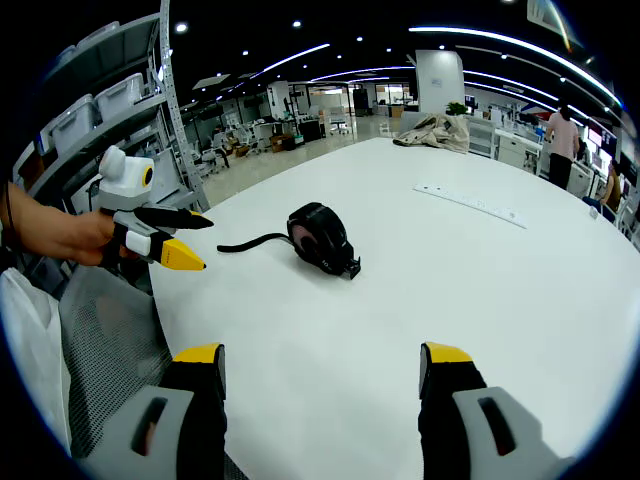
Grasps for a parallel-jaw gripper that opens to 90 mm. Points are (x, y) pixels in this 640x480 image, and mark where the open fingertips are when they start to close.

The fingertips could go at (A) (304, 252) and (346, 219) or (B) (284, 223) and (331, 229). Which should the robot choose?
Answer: A

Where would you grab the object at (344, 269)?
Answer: [[284, 228], [346, 224]]

